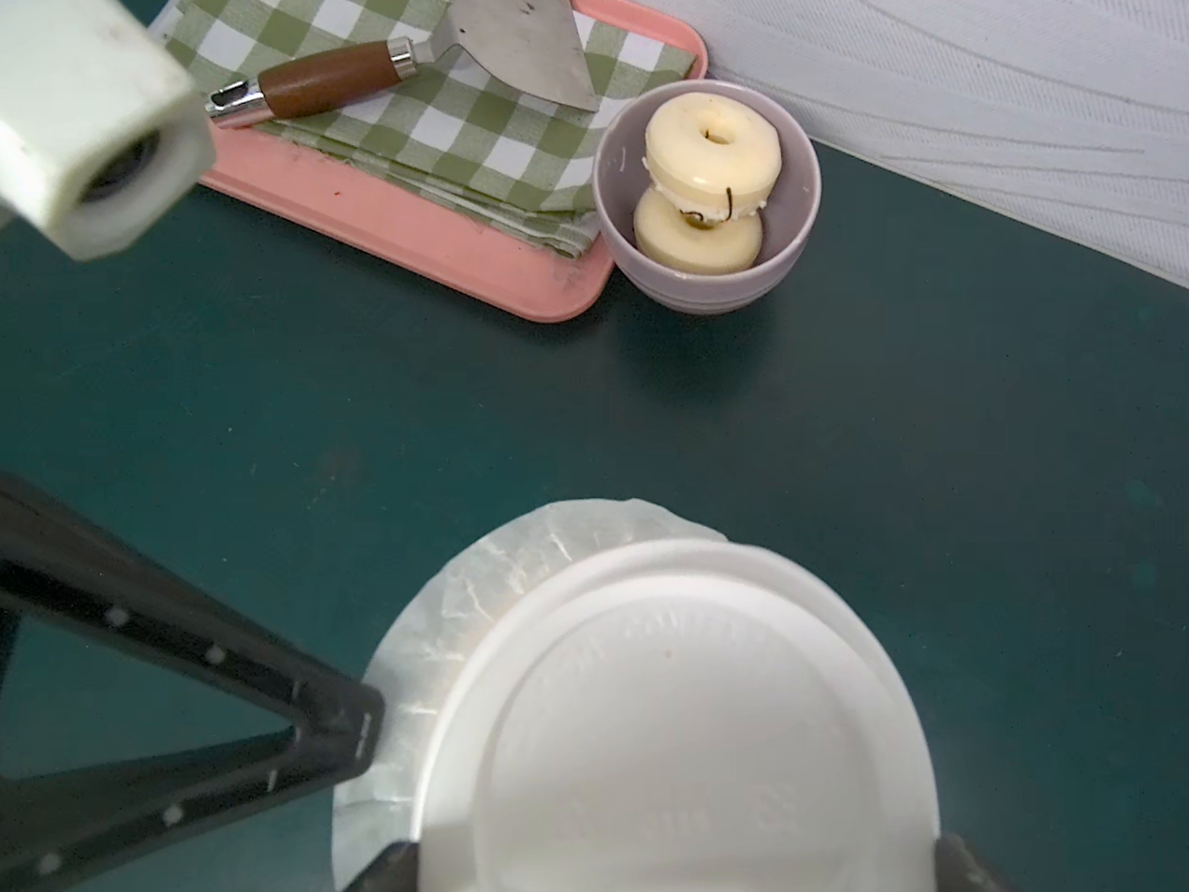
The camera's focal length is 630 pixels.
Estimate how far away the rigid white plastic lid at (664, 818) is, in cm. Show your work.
True size ≈ 8.2 cm
Edges: (415, 818), (937, 818)
Size in the image = 937 − 415 = 522 px
Distance = focal length × true size ÷ size in the image = 630 × 8.2 ÷ 522 = 9.9 cm
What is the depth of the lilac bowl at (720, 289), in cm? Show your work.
True size ≈ 12.4 cm
Edges: (651, 295), (753, 91)
Size in the image = √((753 − 651)² + (295 − 91)²) = 228 px
Distance = focal length × true size ÷ size in the image = 630 × 12.4 ÷ 228 = 34.3 cm
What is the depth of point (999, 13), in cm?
32.8
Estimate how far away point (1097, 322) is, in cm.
39.3
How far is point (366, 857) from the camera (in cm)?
13.7
